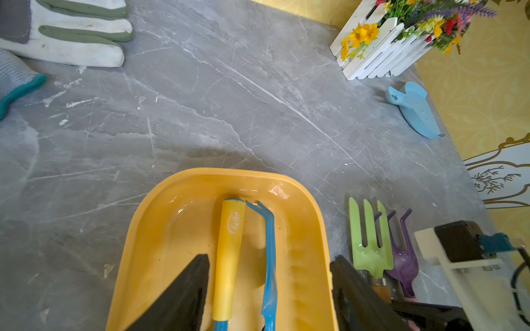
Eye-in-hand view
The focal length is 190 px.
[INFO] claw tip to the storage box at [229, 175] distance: 8.8 cm
